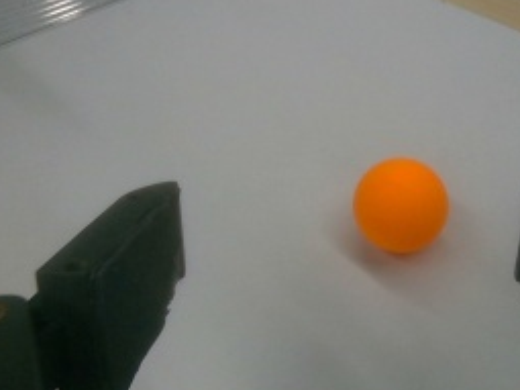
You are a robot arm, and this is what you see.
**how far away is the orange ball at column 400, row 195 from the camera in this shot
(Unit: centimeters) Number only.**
17.9

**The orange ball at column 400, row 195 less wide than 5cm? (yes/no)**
Yes.

